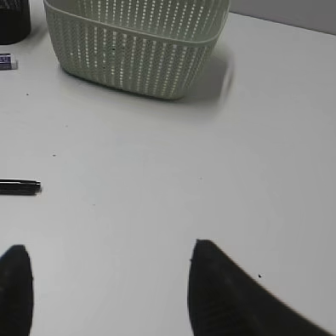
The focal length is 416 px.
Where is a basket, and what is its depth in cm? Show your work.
Location: (133, 43)
Endpoints: (54, 50), (213, 50)
Size in the image = 213 - 54 = 159 px
True size ≈ 18.7 cm
Distance = focal length × true size / size in the image = 416 × 18.7 / 159 = 48.9 cm
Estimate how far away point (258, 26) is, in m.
0.625
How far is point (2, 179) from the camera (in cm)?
41.1
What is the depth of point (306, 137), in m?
0.486
